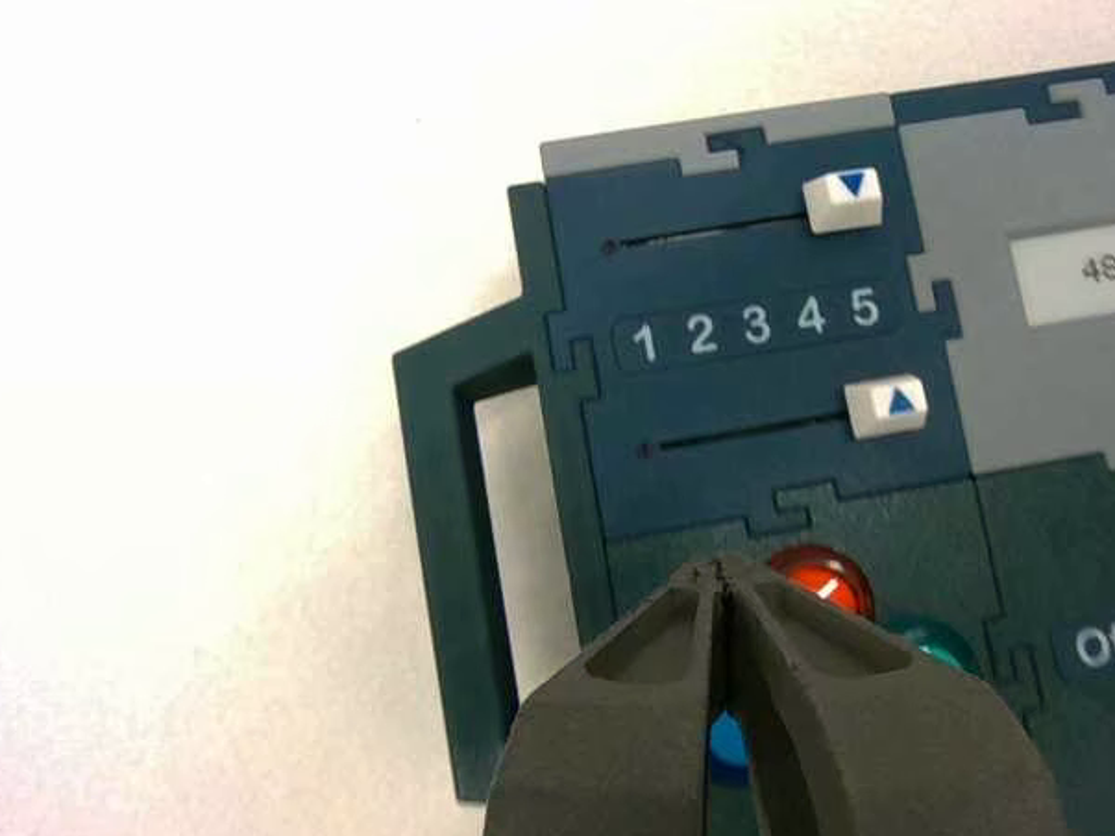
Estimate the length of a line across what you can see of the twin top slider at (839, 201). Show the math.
Physical size ≈ 2.0 cm
Edge pixels: (807, 207), (883, 194)
Apparent size = √((883 − 807)² + (207 − 194)²) = 77 px
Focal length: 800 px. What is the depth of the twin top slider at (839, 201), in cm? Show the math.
Depth = focal length × physical size ÷ apparent size = 800 × 2.0 ÷ 77 = 20.8 cm
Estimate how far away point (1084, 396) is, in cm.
21.7
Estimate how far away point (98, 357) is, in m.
0.294
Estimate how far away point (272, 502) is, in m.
0.291
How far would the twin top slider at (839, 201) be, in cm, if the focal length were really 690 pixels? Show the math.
Depth = focal length × physical size ÷ apparent size = 690 × 2.0 ÷ 77 = 17.9 cm
